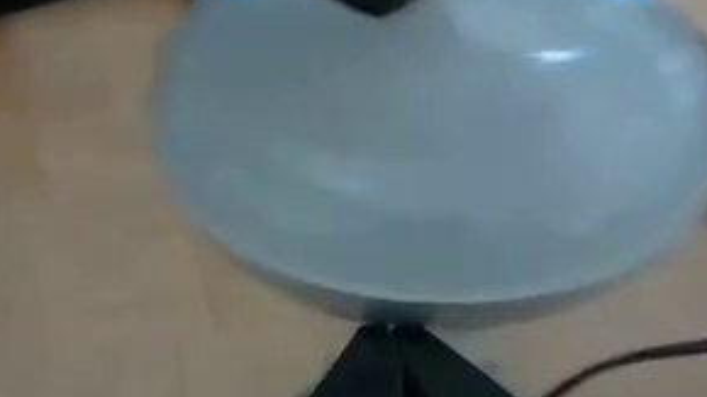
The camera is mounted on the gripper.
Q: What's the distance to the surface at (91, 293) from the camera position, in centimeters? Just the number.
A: 31.3
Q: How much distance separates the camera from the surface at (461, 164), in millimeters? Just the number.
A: 115
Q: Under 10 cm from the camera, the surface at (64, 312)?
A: No
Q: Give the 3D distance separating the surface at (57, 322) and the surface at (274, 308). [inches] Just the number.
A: 3.4
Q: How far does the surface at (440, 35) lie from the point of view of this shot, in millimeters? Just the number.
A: 129
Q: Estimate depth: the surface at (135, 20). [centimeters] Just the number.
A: 45.1
